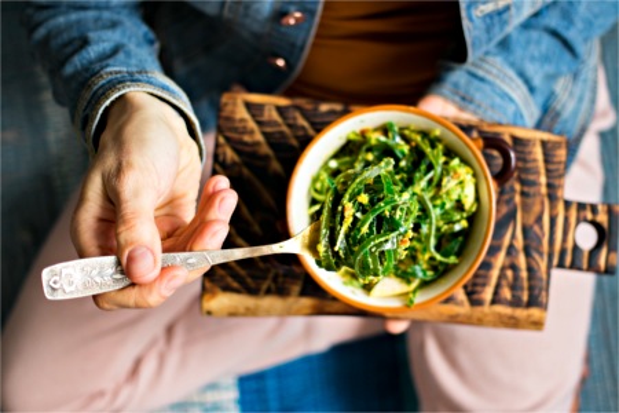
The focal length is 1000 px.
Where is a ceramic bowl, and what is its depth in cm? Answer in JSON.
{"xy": [449, 141], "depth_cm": 69.6}
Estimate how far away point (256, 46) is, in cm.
81.1
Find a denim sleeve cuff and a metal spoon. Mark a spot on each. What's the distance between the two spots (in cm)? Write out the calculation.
Denim sleeve cuff: at (121, 87), depth ≈ 71.1 cm
Metal spoon: at (190, 260), depth ≈ 62.7 cm
Gap in the image plane ≈ 13.3 cm
Depth gap = 71.1 - 62.7 = 8.4 cm
Distance = √(gap in the image plane² + depth gap²) = √(13.3² + 8.4²) = 15.7 cm
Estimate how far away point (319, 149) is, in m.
0.692
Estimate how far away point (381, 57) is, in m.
0.828
